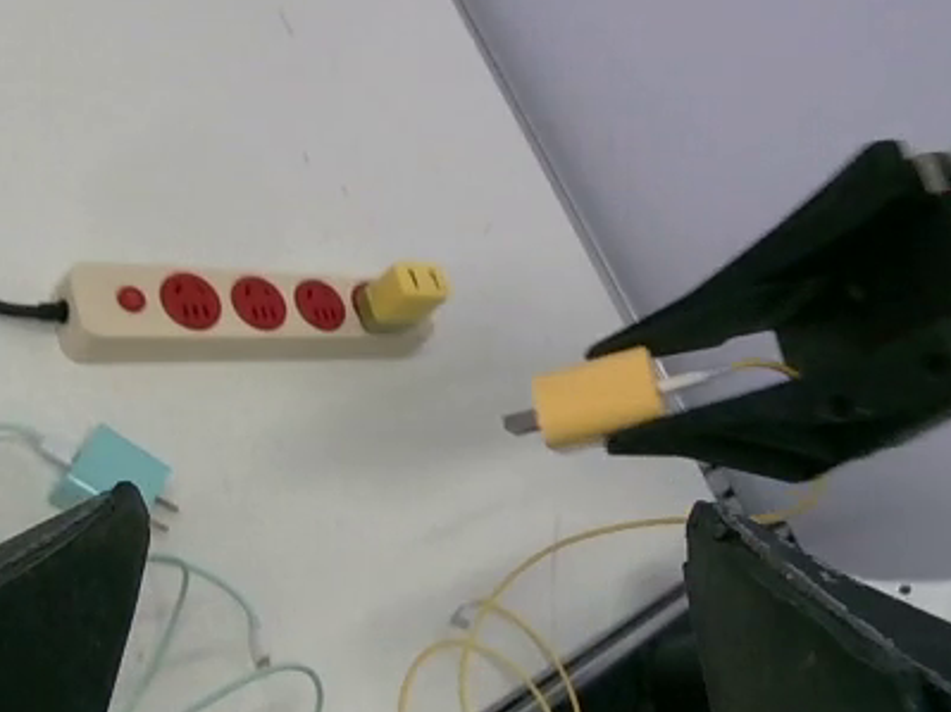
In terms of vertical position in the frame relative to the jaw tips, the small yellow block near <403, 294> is further up.
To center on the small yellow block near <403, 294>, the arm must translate left.
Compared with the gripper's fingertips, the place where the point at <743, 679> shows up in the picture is lower.
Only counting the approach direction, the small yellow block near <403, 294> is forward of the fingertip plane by 33.4 centimetres.
